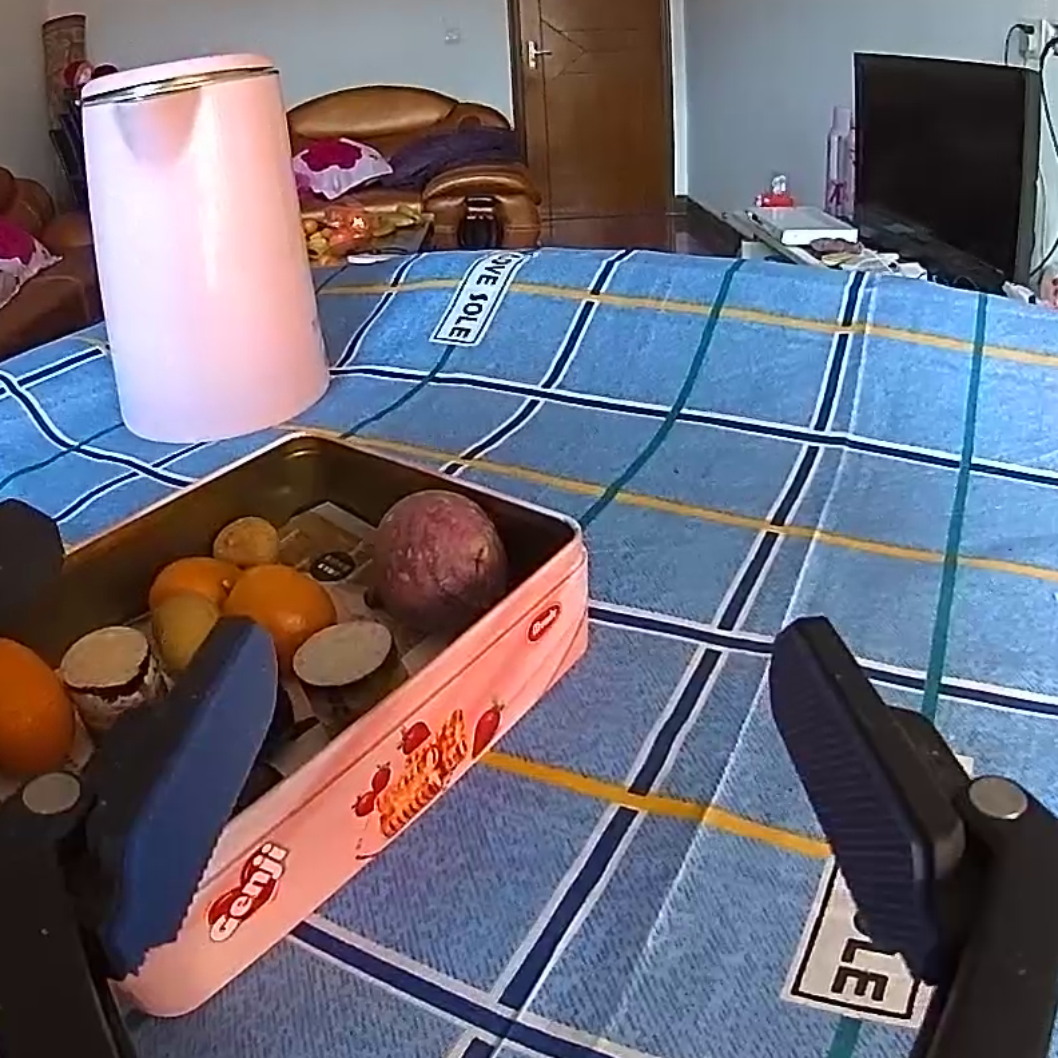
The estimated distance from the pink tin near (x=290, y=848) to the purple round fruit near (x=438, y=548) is 0.115 metres.
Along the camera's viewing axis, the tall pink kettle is 0.432 metres out.
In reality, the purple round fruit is 0.044 metres wide.
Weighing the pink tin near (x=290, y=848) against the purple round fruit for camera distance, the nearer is the pink tin.
